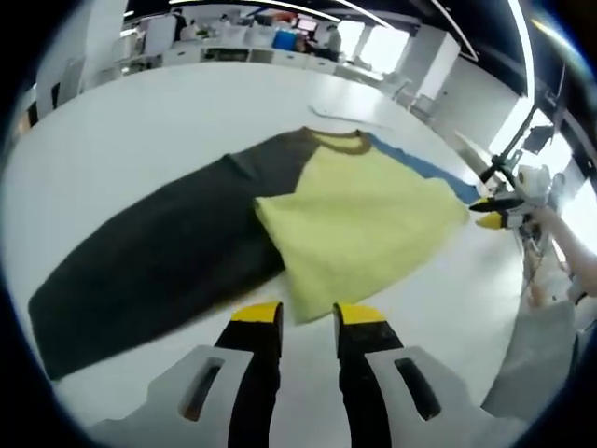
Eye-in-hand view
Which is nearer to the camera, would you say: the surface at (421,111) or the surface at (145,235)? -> The surface at (145,235)
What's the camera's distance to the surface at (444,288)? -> 178 mm
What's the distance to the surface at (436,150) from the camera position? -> 521 mm
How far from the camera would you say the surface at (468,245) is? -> 251 mm
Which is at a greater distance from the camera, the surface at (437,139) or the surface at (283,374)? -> The surface at (437,139)
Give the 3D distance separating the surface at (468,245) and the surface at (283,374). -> 334 mm
